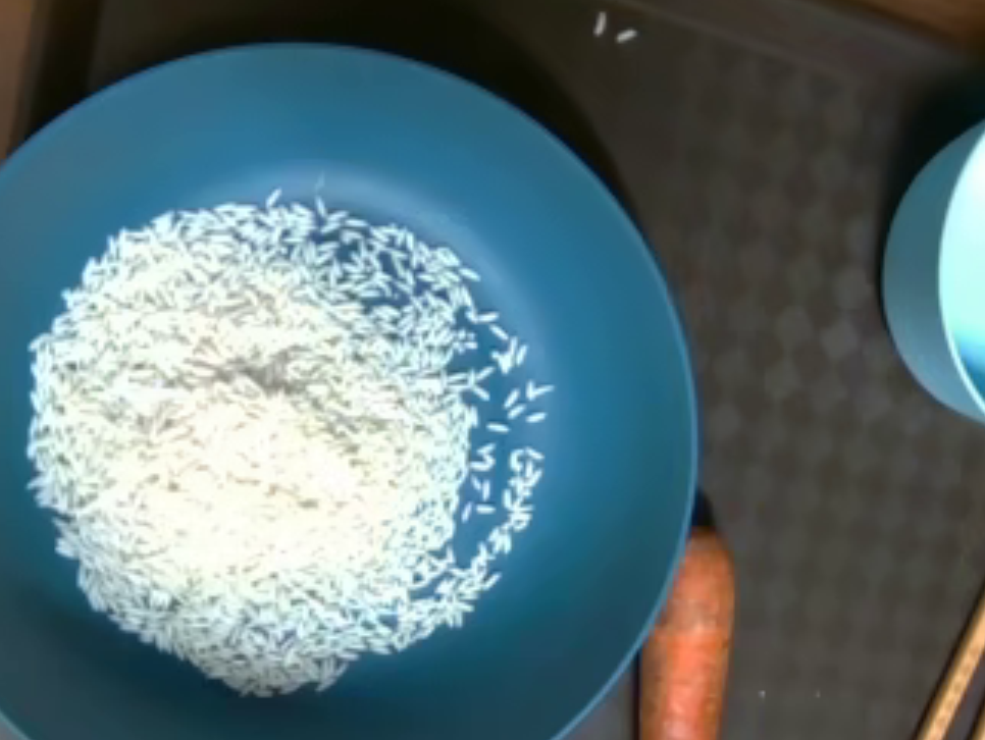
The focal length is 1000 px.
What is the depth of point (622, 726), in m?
0.333
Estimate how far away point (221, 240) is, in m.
0.282
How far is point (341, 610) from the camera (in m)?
0.304
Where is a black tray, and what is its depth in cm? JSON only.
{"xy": [760, 108], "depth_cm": 31.5}
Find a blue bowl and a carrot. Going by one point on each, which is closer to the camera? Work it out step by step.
Blue bowl: at (353, 126), depth ≈ 26.8 cm
Carrot: at (686, 652), depth ≈ 30.8 cm
Comparison: 26.8 < 30.8
Closer to the camera: blue bowl
